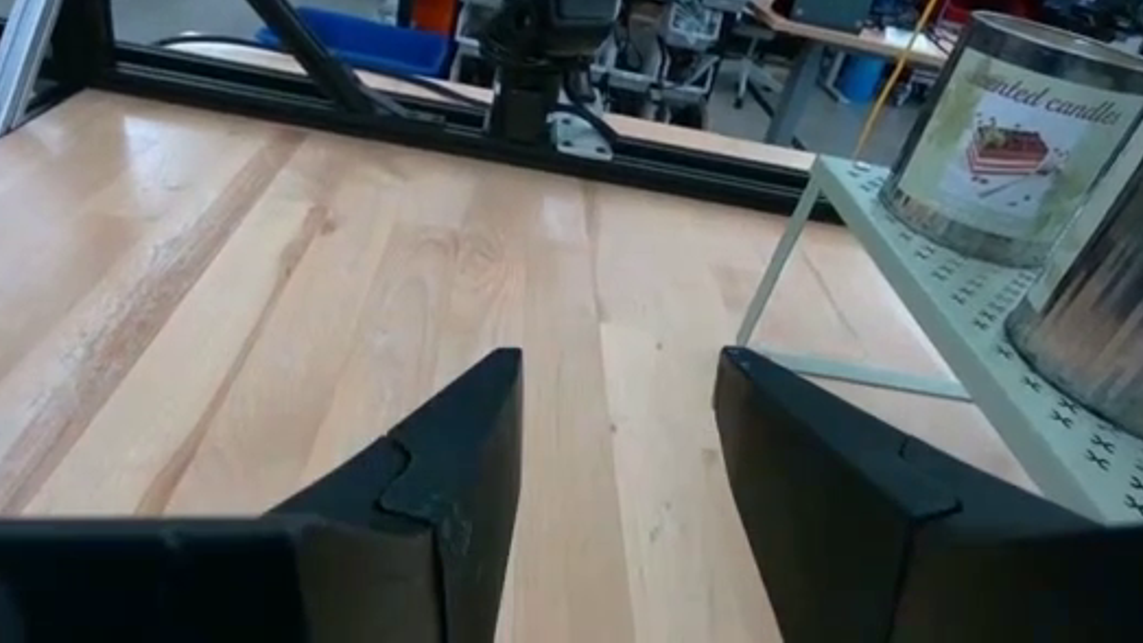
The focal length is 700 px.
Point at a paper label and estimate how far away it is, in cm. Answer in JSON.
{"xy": [1021, 132], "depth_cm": 27.0}
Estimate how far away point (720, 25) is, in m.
2.06
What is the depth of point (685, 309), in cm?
46.9
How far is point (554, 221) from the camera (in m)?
0.54
